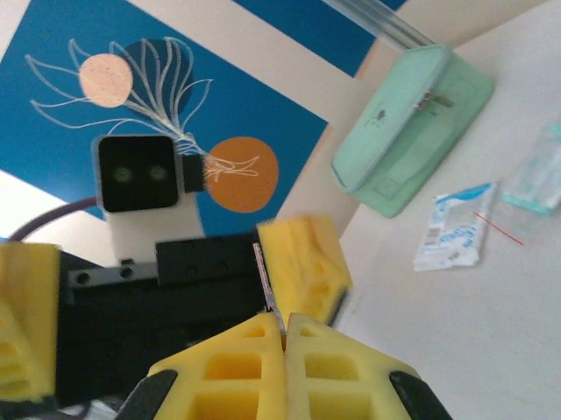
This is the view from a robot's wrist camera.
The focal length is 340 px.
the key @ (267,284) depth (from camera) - 6.9 inches.
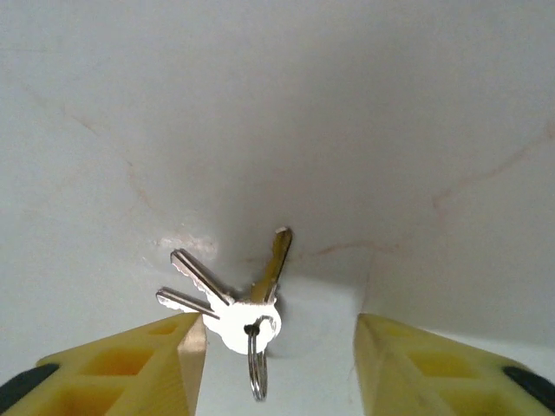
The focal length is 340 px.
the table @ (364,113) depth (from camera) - 3.2 inches.
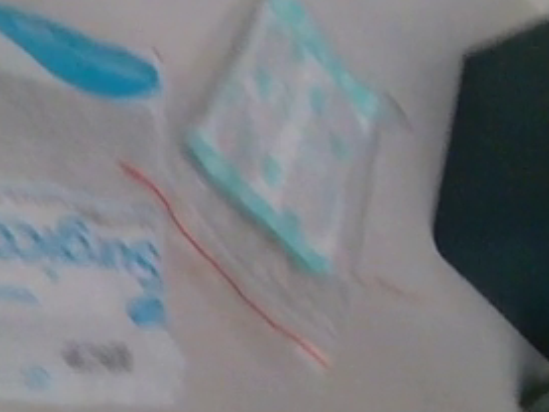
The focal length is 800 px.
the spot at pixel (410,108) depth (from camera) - 13.9 inches.
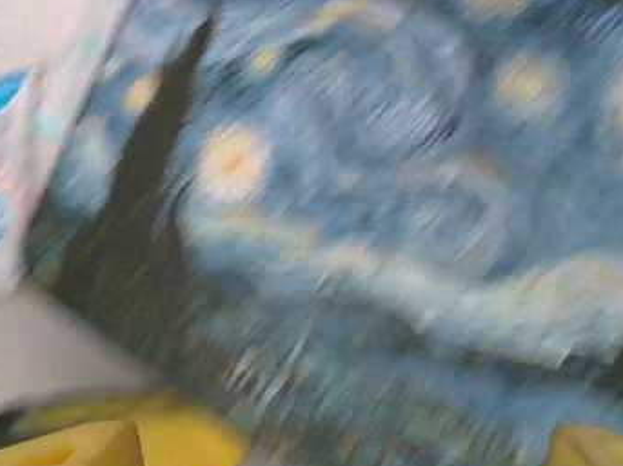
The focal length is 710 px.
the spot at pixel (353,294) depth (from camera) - 6.4 inches.
